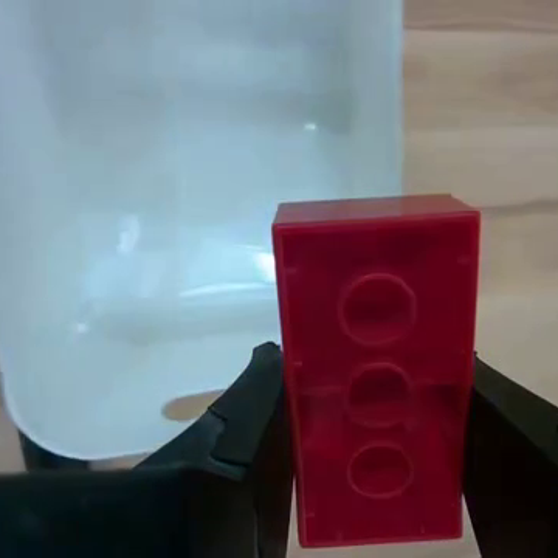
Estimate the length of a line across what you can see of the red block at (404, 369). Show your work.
True size ≈ 3.1 cm
Opposite edges: (285, 376), (471, 366)
Size in the image = sqrt((471 - 285)^2 + (376 - 366)^2) = 186 px
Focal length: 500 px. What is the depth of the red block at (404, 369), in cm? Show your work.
Depth = focal length * true size / size in the image = 500 * 3.1 / 186 = 8.3 cm
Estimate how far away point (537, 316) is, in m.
0.282
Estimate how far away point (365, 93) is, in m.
0.230
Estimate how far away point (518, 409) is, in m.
0.076
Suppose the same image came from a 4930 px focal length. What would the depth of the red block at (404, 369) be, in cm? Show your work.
Depth = focal length * true size / size in the image = 4930 * 3.1 / 186 = 82.2 cm
